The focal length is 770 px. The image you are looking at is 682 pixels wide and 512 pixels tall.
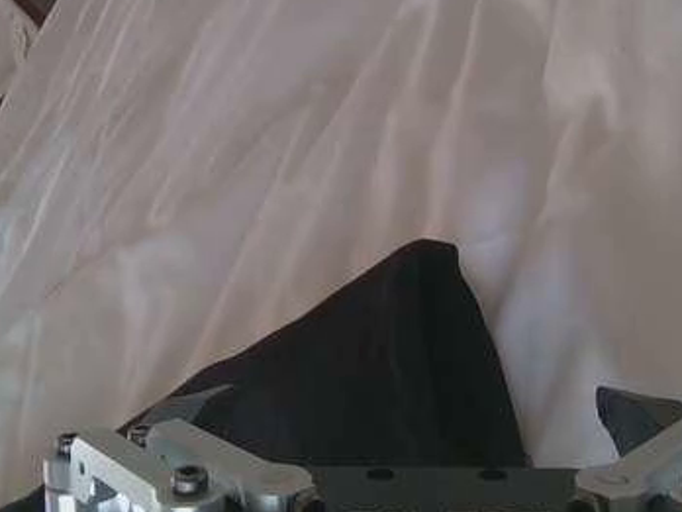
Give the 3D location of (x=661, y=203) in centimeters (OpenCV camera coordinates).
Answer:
(10.1, -1.7, 23.6)

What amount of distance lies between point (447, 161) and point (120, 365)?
0.24 meters

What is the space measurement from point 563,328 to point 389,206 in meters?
0.13

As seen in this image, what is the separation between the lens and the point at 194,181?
51.9 cm

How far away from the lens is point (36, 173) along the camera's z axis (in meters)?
0.86

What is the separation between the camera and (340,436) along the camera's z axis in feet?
0.91

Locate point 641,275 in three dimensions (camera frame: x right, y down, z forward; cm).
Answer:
(9.3, 0.6, 23.2)

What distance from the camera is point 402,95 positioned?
40.2 centimetres

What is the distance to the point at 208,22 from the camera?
2.287 ft

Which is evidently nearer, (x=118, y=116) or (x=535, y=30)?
(x=535, y=30)

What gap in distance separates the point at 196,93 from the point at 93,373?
0.24 m

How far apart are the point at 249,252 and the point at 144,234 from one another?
13.6cm

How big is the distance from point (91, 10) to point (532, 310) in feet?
3.78

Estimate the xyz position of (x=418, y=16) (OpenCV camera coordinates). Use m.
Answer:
(0.045, -0.138, 0.436)

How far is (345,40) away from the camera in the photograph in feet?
1.62

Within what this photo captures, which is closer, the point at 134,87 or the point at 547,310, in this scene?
the point at 547,310

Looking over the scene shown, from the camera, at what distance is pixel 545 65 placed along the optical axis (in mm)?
317

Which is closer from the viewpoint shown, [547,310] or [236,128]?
[547,310]

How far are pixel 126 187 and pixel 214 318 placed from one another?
23.2cm

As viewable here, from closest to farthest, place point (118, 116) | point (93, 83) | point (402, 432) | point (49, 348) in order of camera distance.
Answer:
point (402, 432), point (49, 348), point (118, 116), point (93, 83)

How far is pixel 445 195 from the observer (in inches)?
13.18

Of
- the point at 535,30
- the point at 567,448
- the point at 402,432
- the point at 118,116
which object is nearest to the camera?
the point at 567,448

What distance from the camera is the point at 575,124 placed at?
285mm
